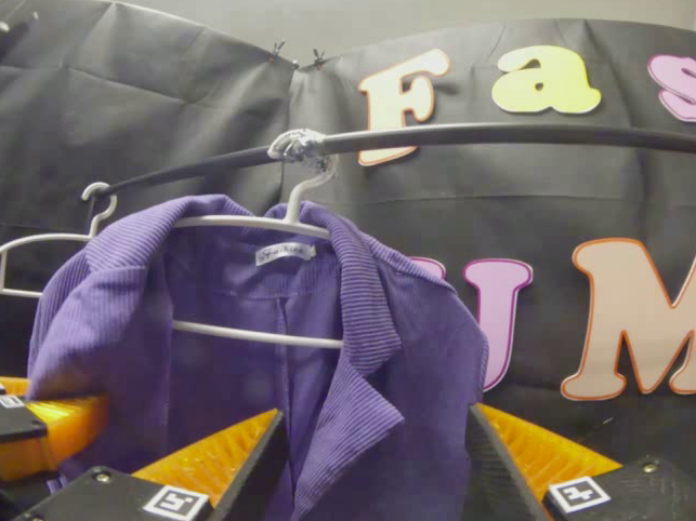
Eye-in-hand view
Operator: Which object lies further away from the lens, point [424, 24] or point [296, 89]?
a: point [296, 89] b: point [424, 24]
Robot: a
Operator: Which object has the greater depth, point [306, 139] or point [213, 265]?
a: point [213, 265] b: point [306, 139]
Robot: b
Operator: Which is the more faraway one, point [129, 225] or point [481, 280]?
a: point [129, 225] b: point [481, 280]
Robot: b
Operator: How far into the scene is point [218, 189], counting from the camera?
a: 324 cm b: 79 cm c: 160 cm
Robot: b
